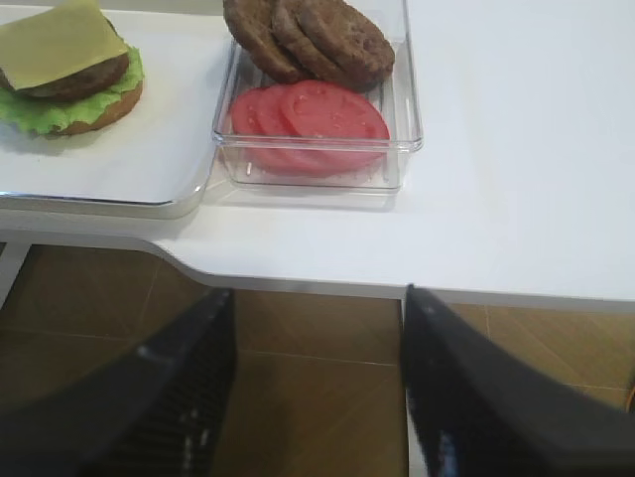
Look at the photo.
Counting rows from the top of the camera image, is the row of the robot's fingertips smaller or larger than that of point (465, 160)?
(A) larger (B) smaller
A
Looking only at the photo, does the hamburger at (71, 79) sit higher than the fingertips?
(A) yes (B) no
A
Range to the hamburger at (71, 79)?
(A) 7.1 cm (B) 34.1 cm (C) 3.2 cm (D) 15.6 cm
B
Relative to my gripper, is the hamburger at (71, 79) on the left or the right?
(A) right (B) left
B
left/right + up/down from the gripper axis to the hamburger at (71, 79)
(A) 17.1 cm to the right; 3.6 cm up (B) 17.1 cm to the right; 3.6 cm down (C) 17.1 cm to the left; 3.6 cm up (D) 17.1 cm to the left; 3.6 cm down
C
